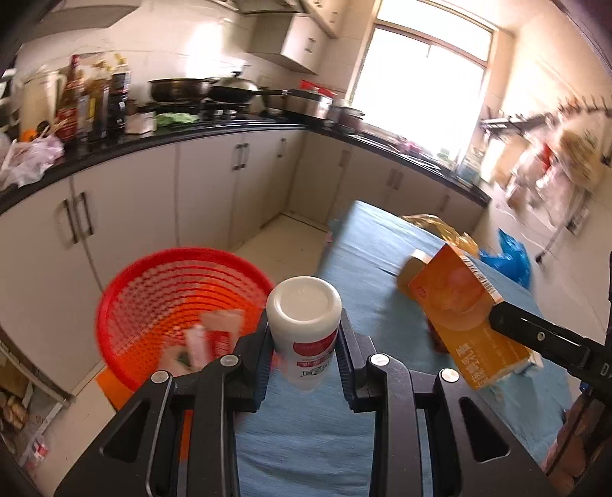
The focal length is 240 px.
Input: How far away from the viewer does the spot at pixel (284, 54) sit, in millimeters? Tell me briefly.
Output: 1163 mm, roughly.
Input: In terms of depth, which comes first from the camera: the spot at pixel (189, 223) or the spot at pixel (415, 195)? Answer in a sentence.
Output: That's the spot at pixel (189, 223).
Input: Is the spot at pixel (378, 289) located more distant from the camera compared to the spot at pixel (453, 302)? True or false?
Output: true
Input: the spot at pixel (207, 175) or the spot at pixel (178, 275) nearer to camera
Answer in a sentence.
Output: The nearer one is the spot at pixel (178, 275).
